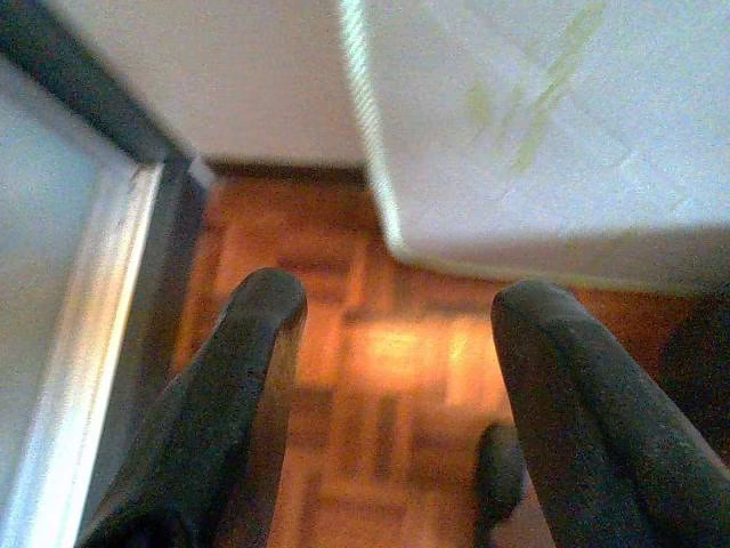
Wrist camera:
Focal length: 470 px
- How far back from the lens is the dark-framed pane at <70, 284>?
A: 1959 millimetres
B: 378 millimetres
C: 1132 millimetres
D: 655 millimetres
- D
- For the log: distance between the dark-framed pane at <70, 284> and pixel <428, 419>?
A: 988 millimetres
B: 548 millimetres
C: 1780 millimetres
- B
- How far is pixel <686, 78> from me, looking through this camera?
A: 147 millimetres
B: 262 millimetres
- B
